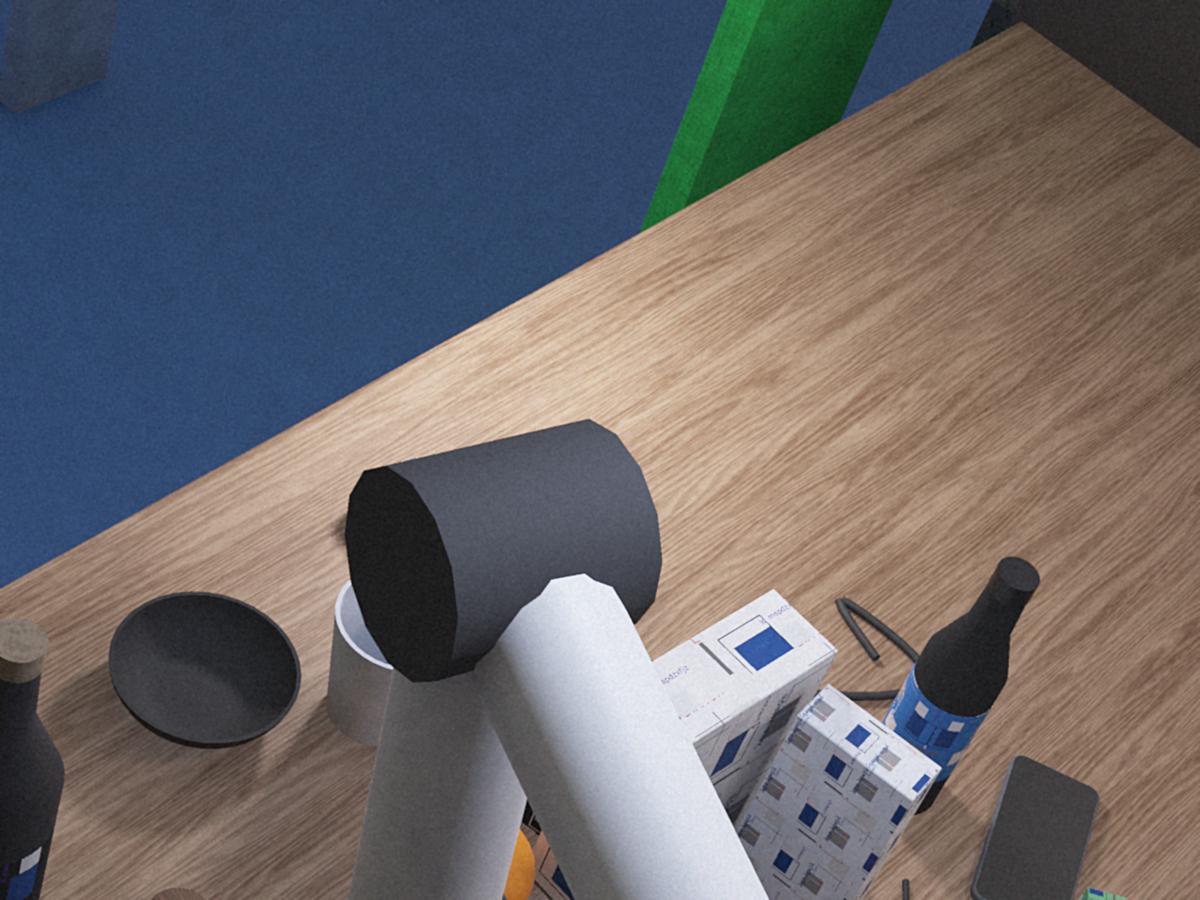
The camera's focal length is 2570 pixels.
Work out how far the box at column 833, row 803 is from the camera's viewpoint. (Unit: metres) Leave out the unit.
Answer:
1.64
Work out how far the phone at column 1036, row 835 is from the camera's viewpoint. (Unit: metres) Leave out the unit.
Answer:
1.84
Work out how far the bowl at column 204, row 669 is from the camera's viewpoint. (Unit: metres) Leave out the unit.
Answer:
1.74
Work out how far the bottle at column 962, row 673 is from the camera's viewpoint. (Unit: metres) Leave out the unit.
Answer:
1.73
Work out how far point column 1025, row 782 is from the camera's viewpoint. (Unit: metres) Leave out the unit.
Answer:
1.87
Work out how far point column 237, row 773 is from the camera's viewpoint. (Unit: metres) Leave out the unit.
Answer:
1.69
